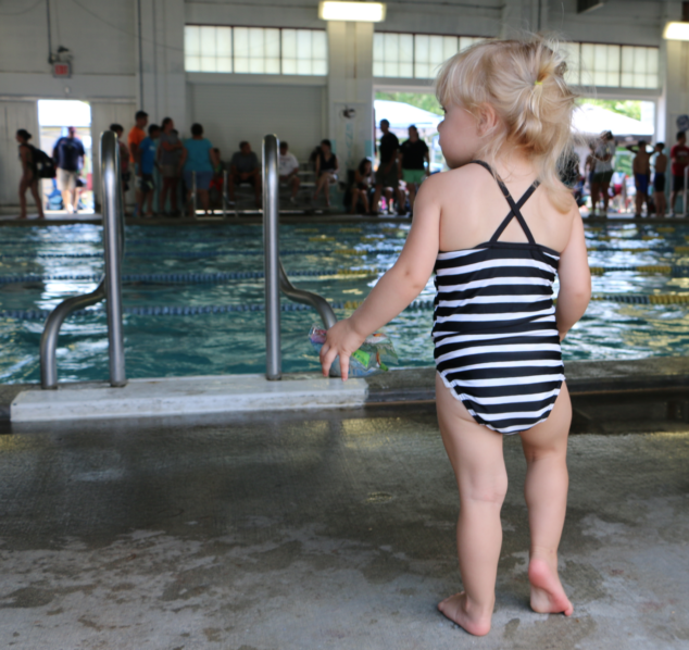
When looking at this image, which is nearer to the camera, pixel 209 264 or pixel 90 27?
pixel 209 264

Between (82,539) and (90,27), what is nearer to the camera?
(82,539)

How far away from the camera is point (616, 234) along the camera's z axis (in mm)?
11984

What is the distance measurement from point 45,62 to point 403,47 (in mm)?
7887

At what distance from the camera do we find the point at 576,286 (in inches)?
57.7

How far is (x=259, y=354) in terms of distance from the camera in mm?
4461

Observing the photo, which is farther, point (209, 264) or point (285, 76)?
point (285, 76)

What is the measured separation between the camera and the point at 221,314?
539cm

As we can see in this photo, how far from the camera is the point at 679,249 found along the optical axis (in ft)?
30.3

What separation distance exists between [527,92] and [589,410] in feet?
5.51

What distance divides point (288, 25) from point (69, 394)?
15708 millimetres

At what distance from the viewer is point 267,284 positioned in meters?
2.93

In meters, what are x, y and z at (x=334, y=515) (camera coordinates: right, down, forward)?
(-0.03, 0.46, 1.85)

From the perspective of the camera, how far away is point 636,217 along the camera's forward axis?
48.5 feet

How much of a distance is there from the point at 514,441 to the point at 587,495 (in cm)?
43

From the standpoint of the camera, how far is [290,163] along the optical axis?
51.6 ft

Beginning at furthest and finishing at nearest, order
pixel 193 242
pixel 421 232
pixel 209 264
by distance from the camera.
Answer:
pixel 193 242
pixel 209 264
pixel 421 232

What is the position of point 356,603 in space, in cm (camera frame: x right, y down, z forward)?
(2, 53, 145)

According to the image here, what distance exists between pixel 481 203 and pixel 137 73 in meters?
16.4

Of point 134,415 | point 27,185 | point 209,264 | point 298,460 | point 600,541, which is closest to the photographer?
point 600,541

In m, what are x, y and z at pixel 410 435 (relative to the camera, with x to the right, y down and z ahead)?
(0.21, 0.35, 2.45)

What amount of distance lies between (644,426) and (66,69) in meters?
16.4

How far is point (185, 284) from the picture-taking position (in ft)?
22.4
